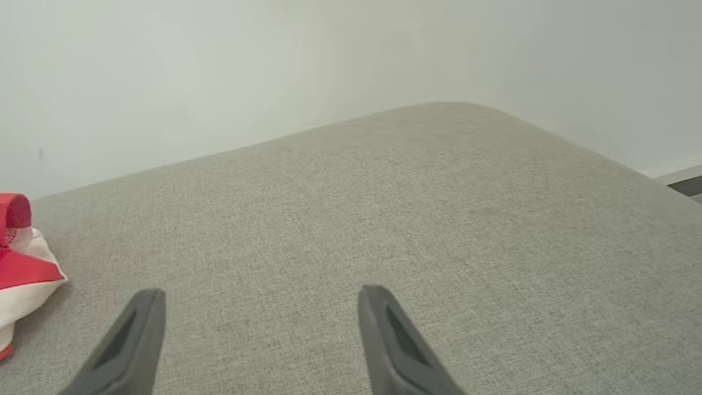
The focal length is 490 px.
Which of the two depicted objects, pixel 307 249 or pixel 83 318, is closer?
pixel 83 318

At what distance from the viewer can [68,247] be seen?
12.01 inches

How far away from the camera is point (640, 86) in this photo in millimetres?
780

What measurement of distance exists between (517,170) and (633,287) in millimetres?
133

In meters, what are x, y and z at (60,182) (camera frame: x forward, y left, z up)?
(0.559, 0.354, 0.023)

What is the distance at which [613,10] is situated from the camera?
2.354 feet

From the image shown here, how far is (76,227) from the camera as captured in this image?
0.334m

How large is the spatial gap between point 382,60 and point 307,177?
1.042 ft

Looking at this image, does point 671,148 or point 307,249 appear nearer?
point 307,249

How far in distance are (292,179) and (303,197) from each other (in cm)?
3.6

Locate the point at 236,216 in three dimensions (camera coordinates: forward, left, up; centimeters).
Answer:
(32.3, 7.7, -1.2)

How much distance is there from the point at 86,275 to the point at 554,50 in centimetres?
65.4

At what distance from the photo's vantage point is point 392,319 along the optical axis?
0.097 metres

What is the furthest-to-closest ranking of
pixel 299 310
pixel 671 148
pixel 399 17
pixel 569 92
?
pixel 671 148 → pixel 569 92 → pixel 399 17 → pixel 299 310

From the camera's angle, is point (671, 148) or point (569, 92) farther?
point (671, 148)

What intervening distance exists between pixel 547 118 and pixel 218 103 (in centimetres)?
45.8

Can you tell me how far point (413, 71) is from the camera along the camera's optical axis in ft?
2.171

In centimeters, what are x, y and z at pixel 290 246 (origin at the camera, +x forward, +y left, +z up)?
(28.4, 3.6, -2.9)

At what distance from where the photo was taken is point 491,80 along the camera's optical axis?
0.700 metres

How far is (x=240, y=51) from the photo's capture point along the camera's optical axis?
58.3 centimetres

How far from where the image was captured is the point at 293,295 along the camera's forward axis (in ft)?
0.802

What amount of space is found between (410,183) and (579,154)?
13.2 cm

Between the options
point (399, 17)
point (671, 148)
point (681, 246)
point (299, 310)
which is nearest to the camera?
point (299, 310)
